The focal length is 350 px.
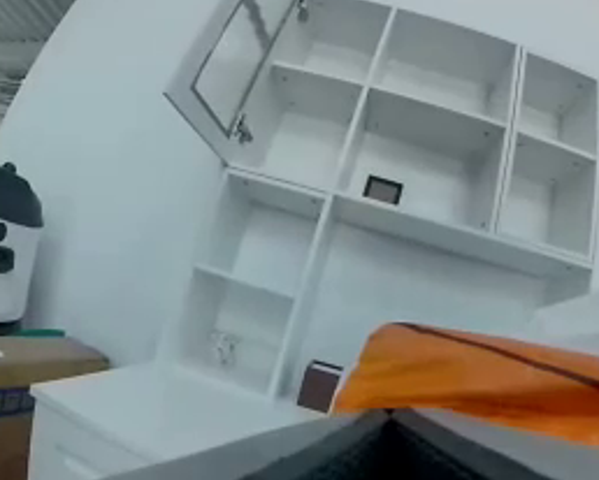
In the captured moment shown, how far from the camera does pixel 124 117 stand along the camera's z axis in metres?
1.268

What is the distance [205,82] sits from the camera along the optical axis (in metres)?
0.677

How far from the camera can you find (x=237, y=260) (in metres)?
1.073

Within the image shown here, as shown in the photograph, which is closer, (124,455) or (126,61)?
(124,455)

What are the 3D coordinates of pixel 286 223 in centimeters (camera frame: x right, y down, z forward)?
(-3.9, -4.9, 107.0)

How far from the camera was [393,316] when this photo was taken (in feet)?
3.205

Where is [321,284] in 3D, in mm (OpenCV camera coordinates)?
(63, 130, 1027)

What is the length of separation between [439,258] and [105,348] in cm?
110.1

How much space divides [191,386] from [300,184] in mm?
514

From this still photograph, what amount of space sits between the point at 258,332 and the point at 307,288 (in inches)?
11.85

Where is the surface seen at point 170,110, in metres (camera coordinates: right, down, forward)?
(-0.476, -0.463, 1.237)

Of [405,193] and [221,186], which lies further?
[405,193]

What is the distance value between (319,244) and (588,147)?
0.831m

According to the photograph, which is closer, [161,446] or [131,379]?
[161,446]

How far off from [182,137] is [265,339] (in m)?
0.734

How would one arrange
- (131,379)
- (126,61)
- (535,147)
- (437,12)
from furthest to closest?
1. (126,61)
2. (437,12)
3. (535,147)
4. (131,379)

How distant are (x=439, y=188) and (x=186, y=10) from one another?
1267 millimetres

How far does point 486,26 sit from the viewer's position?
1135 millimetres

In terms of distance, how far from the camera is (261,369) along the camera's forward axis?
97.2cm

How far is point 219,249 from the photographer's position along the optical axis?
37.42 inches

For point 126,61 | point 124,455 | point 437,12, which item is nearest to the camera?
point 124,455

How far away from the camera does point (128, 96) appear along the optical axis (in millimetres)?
1285

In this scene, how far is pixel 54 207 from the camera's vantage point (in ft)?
4.063
